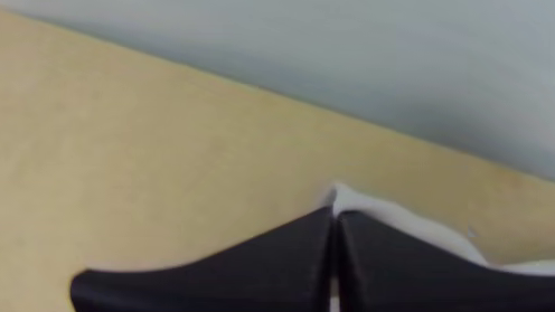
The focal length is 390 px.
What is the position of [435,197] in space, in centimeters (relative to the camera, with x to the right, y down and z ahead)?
(14.0, 3.9, 32.4)

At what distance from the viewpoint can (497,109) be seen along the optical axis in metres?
0.34

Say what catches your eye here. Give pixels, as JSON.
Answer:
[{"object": "pale cloth", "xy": [416, 227]}]

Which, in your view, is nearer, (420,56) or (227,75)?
(420,56)

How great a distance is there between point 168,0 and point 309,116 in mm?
158

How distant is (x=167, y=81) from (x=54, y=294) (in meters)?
0.20

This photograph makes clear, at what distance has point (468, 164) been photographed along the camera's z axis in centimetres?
34.9

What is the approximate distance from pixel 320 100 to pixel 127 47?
19.7 cm

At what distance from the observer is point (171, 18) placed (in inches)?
12.21

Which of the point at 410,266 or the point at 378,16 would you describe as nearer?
the point at 410,266

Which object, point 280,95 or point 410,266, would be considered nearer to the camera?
point 410,266

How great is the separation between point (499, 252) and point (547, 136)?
0.16m

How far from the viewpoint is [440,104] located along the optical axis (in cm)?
34.8

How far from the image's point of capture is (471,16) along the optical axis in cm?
25.6

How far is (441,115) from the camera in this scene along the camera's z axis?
36.1 centimetres

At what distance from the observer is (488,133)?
371mm

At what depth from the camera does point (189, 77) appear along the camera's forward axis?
1.077 feet

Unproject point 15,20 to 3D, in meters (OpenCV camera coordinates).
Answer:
(-0.279, -0.128, 0.315)
